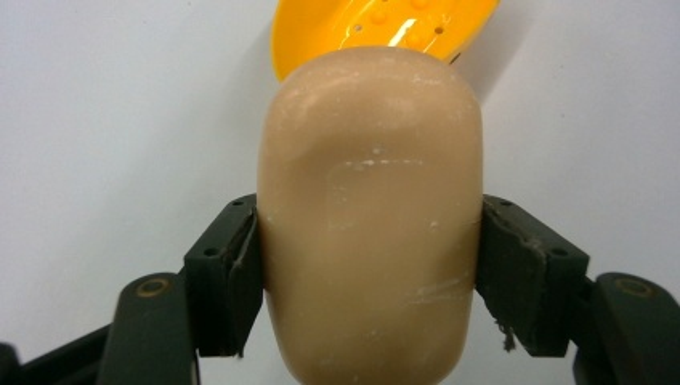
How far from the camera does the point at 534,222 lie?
81 mm

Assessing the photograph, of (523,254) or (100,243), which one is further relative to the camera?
(100,243)

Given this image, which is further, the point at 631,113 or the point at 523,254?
the point at 631,113

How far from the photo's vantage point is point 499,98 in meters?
0.186

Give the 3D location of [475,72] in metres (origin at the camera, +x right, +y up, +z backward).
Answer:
(0.074, 0.066, -0.190)

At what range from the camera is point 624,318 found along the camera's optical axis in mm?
56

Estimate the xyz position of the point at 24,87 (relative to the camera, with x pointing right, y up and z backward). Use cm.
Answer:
(-19.5, 6.5, -21.4)

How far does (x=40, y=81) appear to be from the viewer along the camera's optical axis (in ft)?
0.703

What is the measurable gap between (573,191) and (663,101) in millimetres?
68

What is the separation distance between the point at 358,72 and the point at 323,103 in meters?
0.010

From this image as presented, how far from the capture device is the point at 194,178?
0.192 m

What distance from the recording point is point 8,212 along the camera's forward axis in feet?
0.649

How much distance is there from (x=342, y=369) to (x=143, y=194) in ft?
0.524

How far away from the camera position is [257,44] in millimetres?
206

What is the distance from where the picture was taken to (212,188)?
7.47 inches

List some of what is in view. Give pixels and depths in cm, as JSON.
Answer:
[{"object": "tan block", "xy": [369, 217], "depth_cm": 7.8}]

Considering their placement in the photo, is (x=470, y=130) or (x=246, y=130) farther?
(x=246, y=130)

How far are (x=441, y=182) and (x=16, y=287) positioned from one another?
0.766 feet
